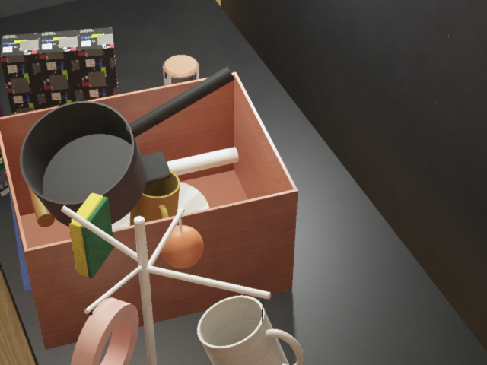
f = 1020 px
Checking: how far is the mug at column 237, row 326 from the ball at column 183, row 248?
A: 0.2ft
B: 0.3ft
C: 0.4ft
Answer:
C
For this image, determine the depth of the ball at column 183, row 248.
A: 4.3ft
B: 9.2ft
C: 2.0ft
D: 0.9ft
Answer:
A
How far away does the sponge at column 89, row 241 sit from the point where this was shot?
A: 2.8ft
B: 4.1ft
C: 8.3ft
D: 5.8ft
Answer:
B
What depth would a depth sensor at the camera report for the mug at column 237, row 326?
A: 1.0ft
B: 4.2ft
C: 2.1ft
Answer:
B
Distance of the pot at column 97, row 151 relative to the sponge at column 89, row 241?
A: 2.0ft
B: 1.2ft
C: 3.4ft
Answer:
B
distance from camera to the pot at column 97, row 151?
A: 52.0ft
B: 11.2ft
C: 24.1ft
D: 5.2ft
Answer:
D
